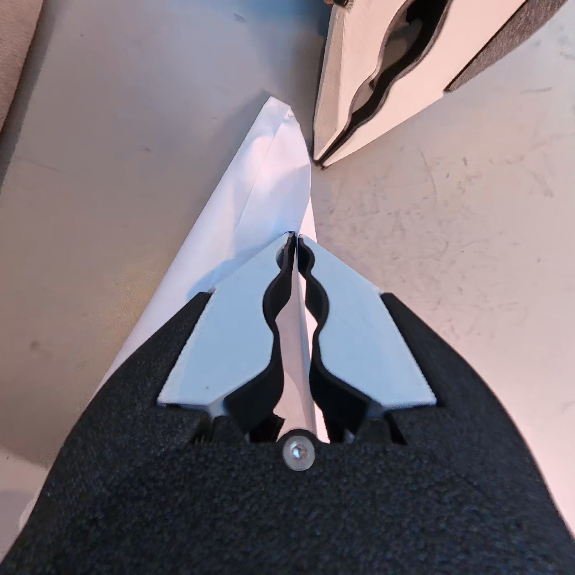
* **camera-nearest of the paper at (268,185) and pixel (434,290):** The paper at (268,185).
* **farther of the table at (475,259) and pixel (176,98):** The table at (475,259).
* **depth to pixel (462,55):** 112 millimeters.
* **pixel (301,337) depth from viewpoint:** 172 millimeters.
